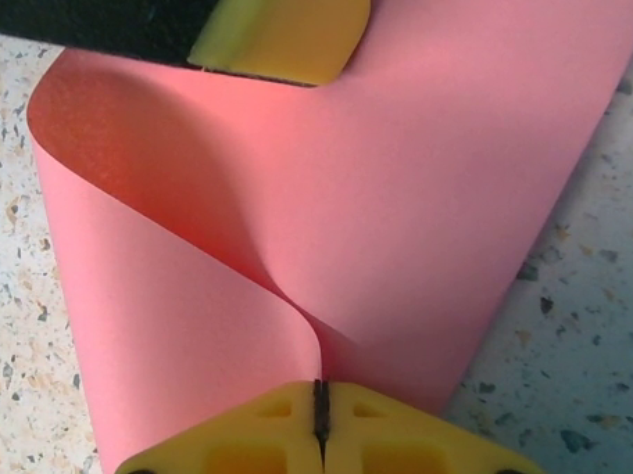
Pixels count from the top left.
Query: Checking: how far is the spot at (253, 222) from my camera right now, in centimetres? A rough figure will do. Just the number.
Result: 10
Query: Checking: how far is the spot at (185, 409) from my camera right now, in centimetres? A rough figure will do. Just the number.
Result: 11
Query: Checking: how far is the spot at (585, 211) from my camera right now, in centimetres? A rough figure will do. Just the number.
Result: 8
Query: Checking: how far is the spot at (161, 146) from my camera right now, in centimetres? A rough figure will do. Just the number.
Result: 11
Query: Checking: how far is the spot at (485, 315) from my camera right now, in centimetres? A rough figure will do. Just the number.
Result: 9
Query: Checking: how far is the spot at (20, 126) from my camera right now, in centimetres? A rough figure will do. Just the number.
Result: 13
